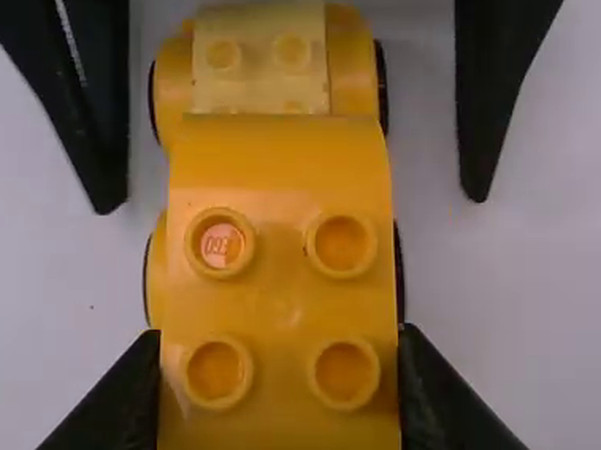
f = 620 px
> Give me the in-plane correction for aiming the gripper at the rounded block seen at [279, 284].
0mm right, 19mm up
